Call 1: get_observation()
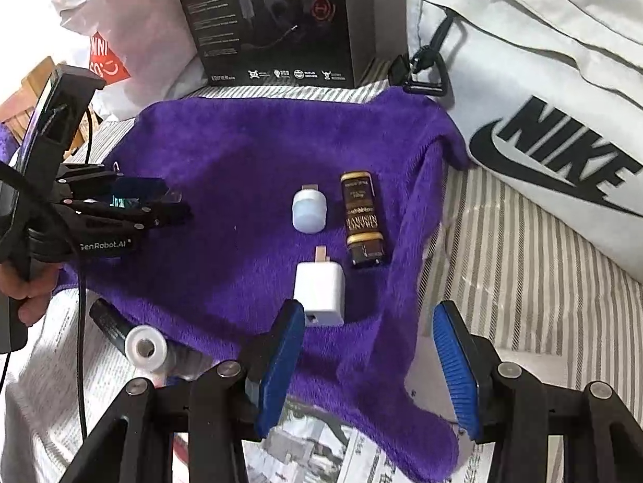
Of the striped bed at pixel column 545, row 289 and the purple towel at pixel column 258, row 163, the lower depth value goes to the striped bed.
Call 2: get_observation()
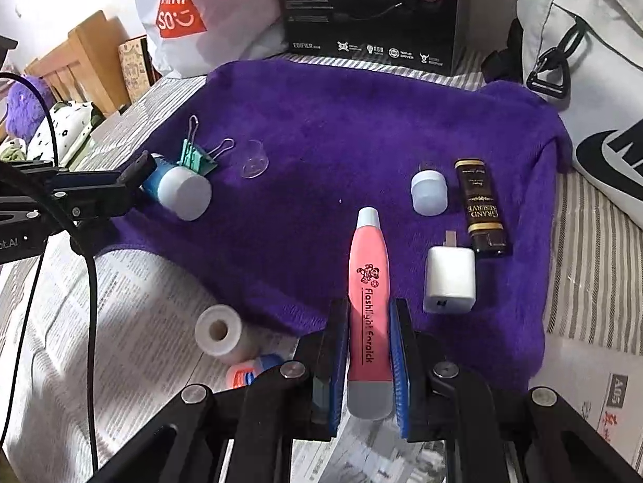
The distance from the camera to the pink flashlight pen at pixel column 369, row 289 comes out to 12.1 cm.
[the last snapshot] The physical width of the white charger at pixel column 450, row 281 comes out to 2.6 cm.
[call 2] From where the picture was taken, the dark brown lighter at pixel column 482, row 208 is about 20.0 cm away.
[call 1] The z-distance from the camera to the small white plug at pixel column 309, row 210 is 20.7 cm.
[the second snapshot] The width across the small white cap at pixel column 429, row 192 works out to 2.4 cm.
